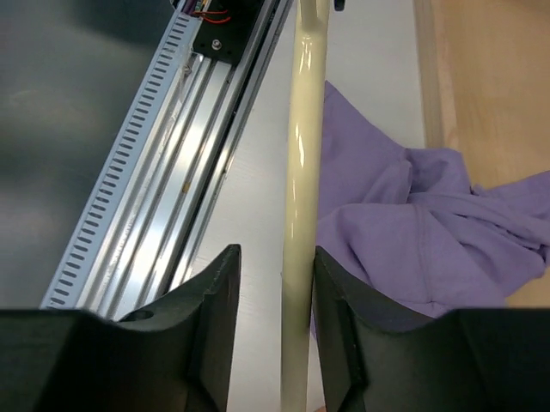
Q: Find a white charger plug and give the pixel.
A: I don't see the white charger plug anywhere in the frame.
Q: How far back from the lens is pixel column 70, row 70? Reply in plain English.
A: The distance between the lens and pixel column 70, row 70 is 18.5 inches.
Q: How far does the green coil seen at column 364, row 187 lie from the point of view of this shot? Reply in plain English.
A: I don't see a green coil.
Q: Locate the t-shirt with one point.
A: column 412, row 233
